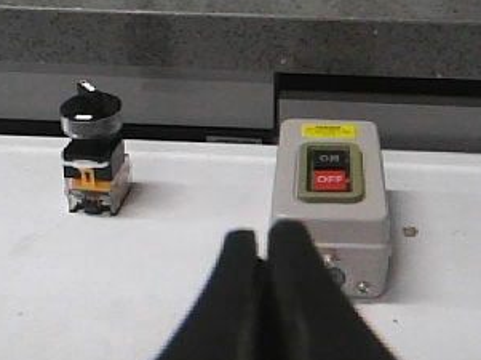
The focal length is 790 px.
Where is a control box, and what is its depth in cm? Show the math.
Location: (329, 173)
Edges: (272, 208), (387, 208)
Size in pixels = 387 - 272 = 115 px
Actual size ~ 5.6 cm
Distance = focal length * actual size / size in pixels = 790 * 5.6 / 115 = 38.5 cm
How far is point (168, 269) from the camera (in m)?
0.42
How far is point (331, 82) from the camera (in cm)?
51.8
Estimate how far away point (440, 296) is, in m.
0.40
